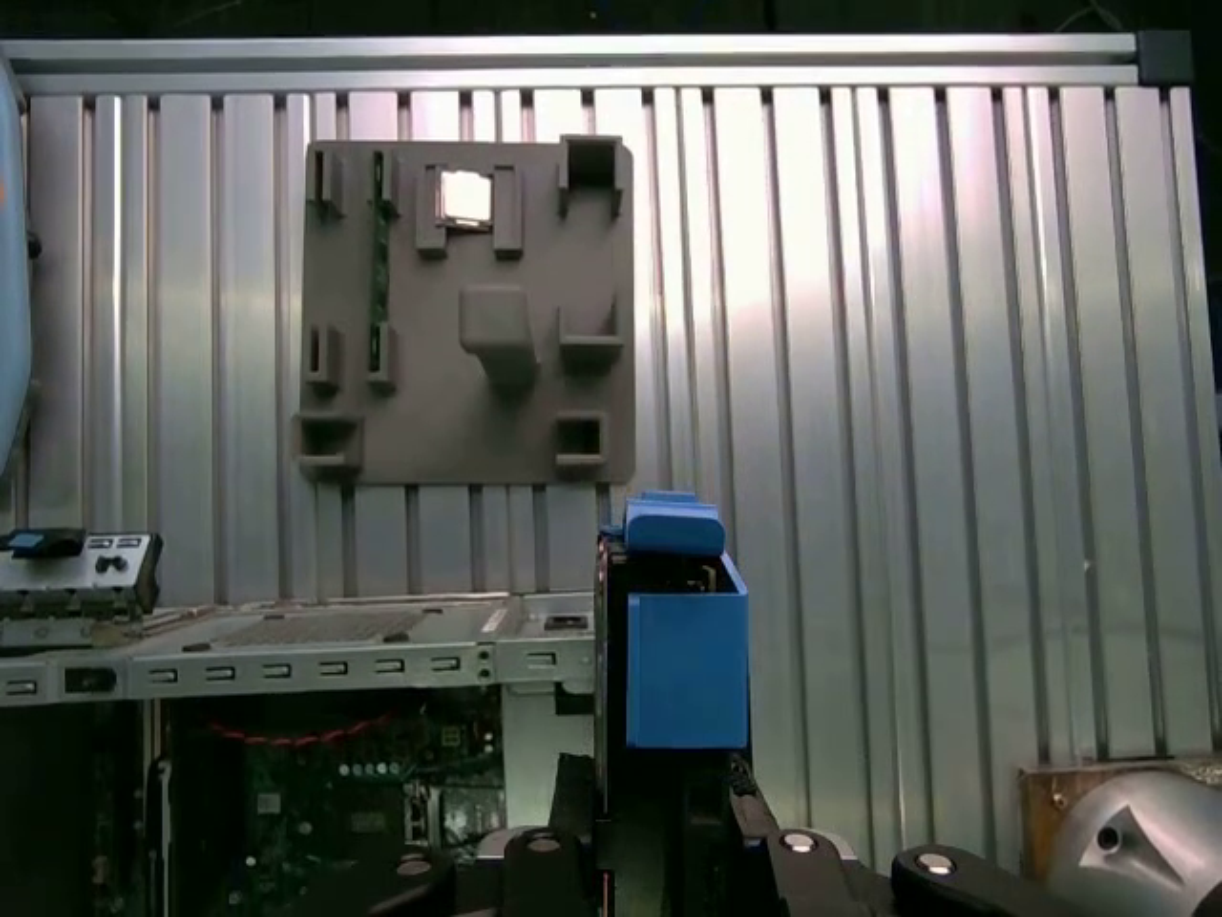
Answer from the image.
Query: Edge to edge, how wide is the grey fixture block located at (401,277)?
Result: 20.3 centimeters
